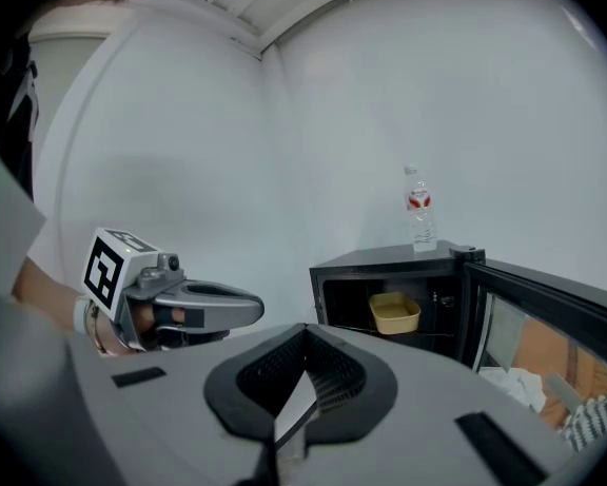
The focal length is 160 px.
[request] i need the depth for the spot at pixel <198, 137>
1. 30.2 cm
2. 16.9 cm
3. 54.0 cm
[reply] 3
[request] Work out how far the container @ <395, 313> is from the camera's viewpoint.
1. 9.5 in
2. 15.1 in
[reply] 2
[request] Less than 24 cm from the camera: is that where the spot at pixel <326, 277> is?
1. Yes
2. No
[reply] 2
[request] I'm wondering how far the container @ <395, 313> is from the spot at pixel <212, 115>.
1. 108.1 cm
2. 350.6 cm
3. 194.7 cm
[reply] 1
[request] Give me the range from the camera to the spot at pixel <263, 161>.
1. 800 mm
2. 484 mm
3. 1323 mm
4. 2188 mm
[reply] 1
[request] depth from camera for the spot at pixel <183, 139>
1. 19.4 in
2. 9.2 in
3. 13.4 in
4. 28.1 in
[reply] 1
